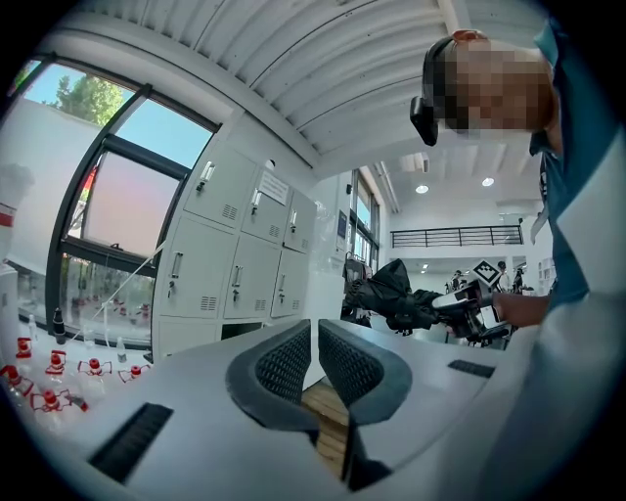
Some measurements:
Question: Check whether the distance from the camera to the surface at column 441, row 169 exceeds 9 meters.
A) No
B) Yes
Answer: A

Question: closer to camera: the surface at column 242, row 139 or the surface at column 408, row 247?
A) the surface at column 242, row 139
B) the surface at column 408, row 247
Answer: A

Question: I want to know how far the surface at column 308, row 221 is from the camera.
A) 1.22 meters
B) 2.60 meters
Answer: A

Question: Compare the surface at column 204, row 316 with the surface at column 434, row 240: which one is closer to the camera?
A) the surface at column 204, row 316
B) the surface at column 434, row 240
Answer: A

